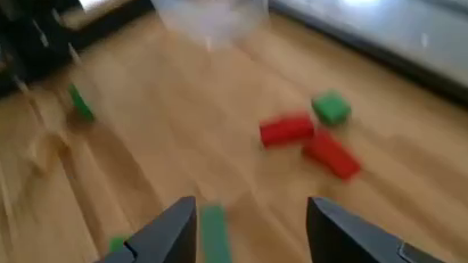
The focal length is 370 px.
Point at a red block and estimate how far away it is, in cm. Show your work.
Location: (323, 148)
Edge pixels: (311, 139), (354, 175)
Apparent span = √((354 - 311)² + (175 - 139)²) = 56 px
Real span ≈ 5.8 cm
Depth = focal length · real span / apparent span = 370 · 5.8 / 56 = 38.3 cm
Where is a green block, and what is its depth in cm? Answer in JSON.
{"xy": [218, 254], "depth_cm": 35.6}
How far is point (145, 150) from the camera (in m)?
0.49
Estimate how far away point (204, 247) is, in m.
0.36
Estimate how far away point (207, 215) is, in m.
0.39
